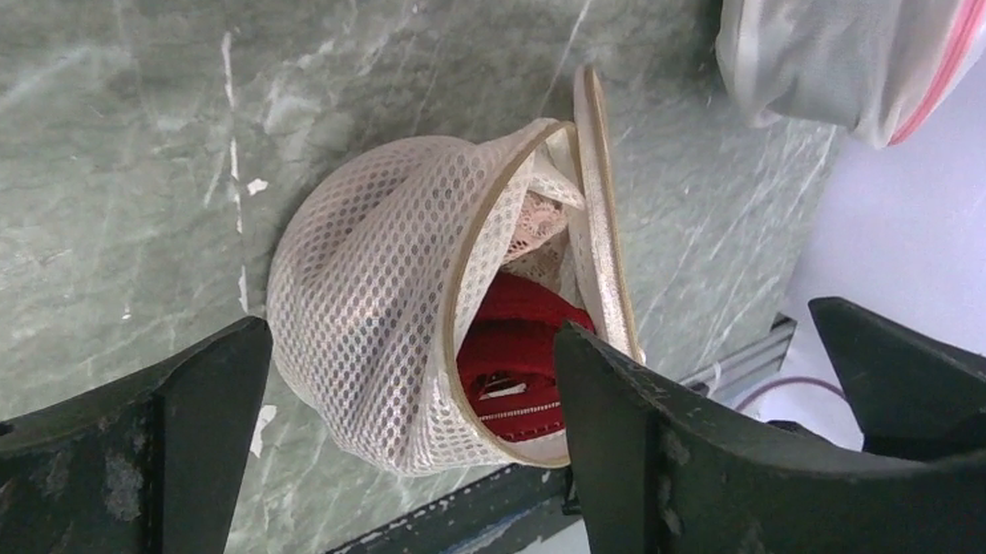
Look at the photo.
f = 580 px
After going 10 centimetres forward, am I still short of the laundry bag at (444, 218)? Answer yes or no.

no

